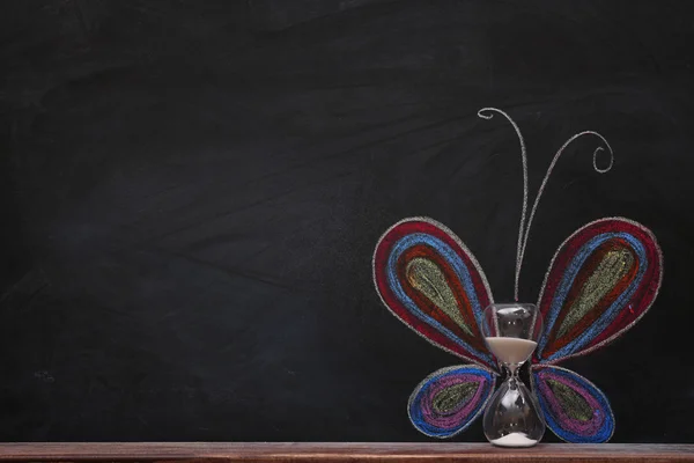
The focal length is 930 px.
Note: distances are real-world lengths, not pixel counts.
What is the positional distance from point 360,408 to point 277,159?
749 mm

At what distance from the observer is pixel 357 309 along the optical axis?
264cm

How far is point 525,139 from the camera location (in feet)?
8.80

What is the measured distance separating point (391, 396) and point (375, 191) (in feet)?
1.91

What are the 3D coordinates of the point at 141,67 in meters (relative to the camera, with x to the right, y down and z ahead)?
(-0.60, -0.48, 2.74)

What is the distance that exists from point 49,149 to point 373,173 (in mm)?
949

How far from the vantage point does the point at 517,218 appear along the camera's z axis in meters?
2.66

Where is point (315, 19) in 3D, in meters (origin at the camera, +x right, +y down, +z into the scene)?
(-0.09, -0.62, 2.74)

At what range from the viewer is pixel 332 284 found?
104 inches

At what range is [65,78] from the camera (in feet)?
8.99

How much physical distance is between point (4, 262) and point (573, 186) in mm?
1647

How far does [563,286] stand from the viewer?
8.60 ft

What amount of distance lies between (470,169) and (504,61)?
336mm

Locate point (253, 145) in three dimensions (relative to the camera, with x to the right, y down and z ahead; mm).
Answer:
(-270, -250, 2703)

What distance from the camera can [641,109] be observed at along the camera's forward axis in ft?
8.84

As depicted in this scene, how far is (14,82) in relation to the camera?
274 cm

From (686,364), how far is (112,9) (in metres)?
1.94

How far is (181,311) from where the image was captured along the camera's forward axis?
2650 mm
